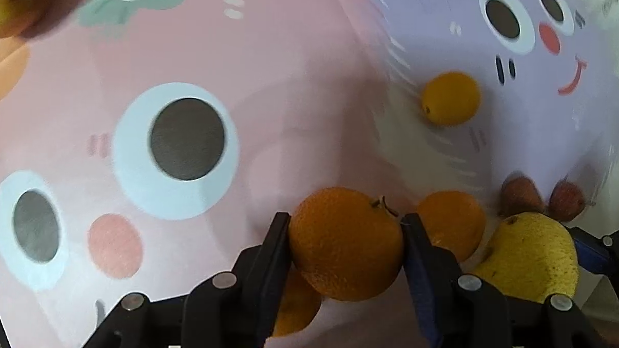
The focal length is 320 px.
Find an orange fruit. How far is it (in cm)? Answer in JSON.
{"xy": [345, 235], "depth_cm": 9.8}
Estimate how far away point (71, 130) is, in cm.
12.5
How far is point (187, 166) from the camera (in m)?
0.144
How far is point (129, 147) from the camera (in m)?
0.136
